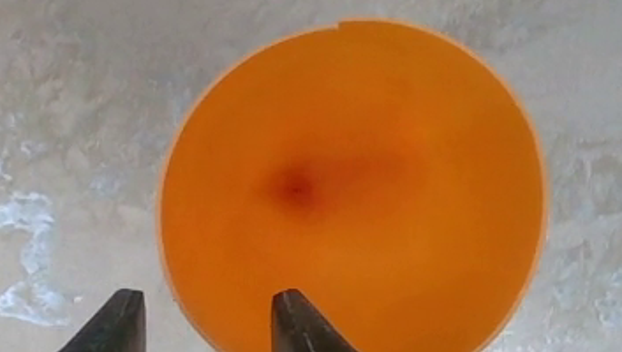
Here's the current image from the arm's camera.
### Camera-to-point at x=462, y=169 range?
0.199 metres

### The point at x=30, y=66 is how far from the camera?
0.314 metres

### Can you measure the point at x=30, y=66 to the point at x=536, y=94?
0.215 metres

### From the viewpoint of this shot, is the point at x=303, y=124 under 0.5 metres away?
yes

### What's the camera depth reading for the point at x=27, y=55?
0.314 metres

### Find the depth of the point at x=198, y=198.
0.184 metres

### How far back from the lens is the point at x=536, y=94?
0.344 metres

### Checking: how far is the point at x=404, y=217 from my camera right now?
0.225 metres

